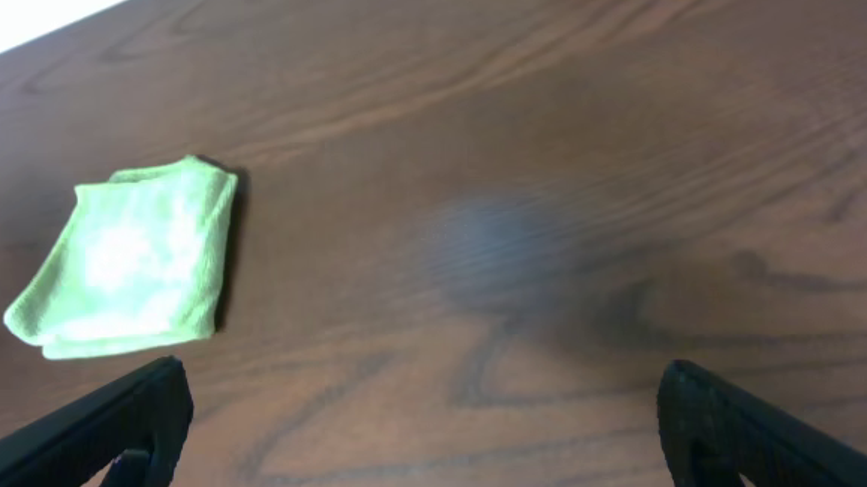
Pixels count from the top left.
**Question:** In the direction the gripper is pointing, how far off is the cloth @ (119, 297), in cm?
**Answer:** 21.4 centimeters

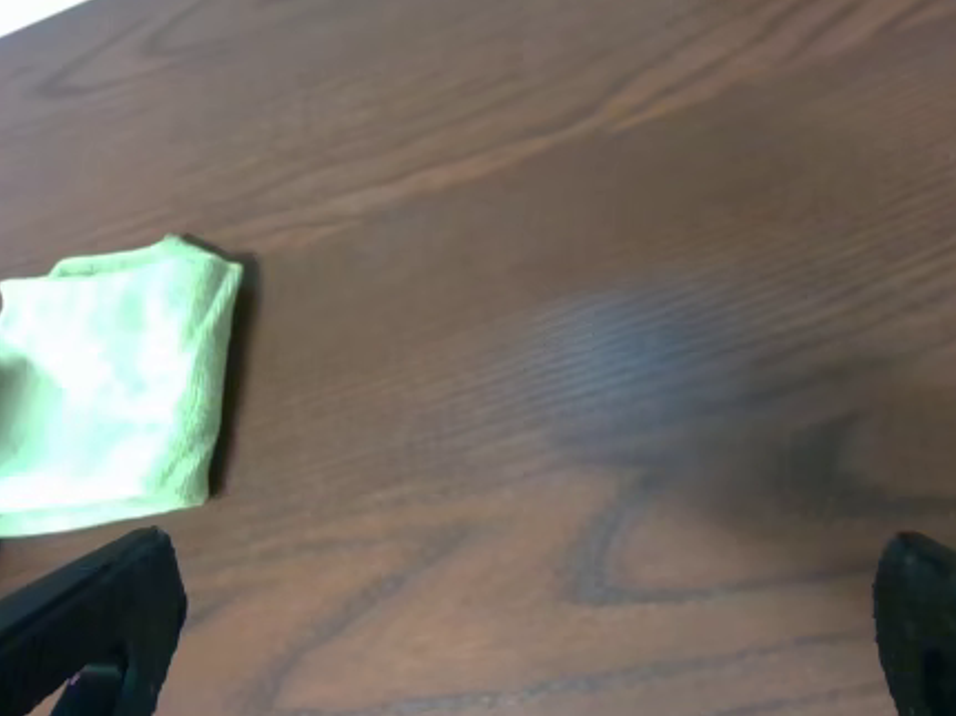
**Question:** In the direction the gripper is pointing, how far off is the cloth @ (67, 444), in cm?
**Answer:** 21.1 centimeters

